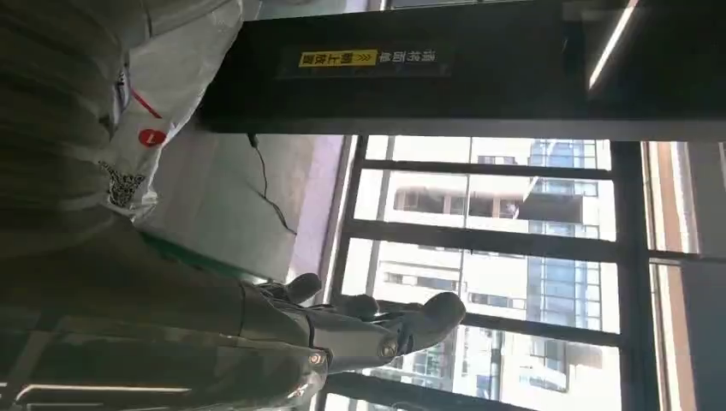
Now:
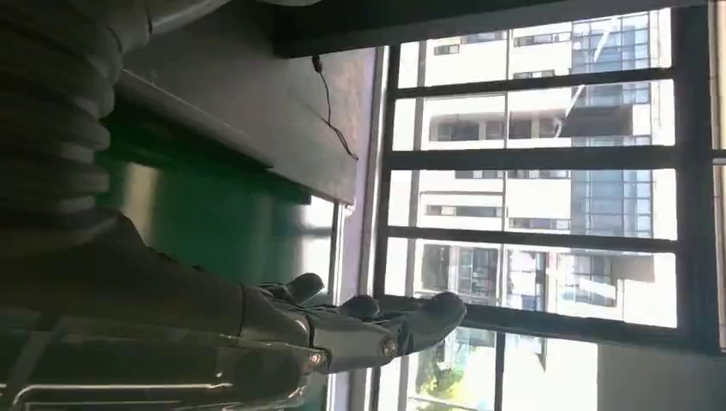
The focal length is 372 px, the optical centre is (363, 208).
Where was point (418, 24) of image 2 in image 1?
[344, 119]
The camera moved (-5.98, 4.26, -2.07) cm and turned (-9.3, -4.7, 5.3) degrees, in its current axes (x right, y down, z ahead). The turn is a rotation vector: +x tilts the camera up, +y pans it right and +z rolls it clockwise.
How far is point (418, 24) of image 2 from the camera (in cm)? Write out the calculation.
Match in image 1: (344, 119)
Lens distortion: small
With the camera's turn undone = (344, 119) rotated by (9.3, 4.7, -5.3) degrees = (363, 53)
Shift in x = 363 - 418 = -55 px
Pixels from centre = 363 - 363 = 0 px
Depth = (focal length × move right - pixels from centre × move ahead) / shift = (372 × (-5.98) - 0 × (-2.07)) / (-55) = (-2224.56 - 0) / (-55) = -2224.56 / (-55) = 40.4 cm
